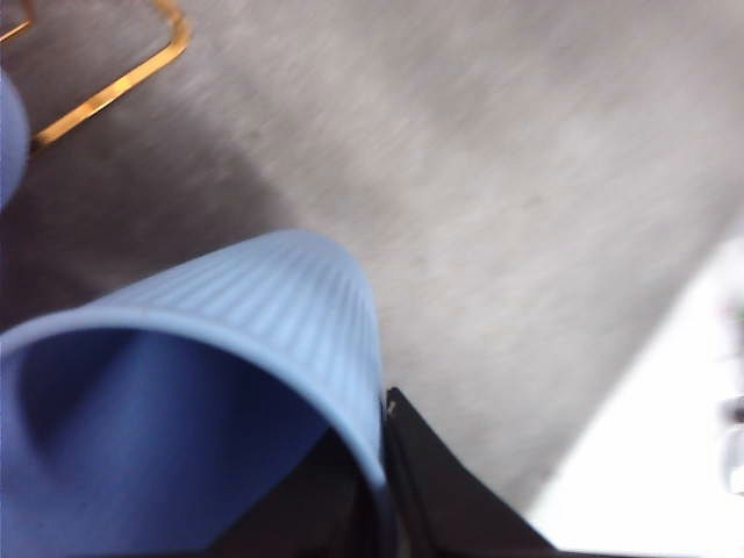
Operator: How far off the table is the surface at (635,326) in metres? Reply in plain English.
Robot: Its height is 0.000 metres.
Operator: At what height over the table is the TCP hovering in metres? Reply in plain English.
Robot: The tips are 0.141 metres up.
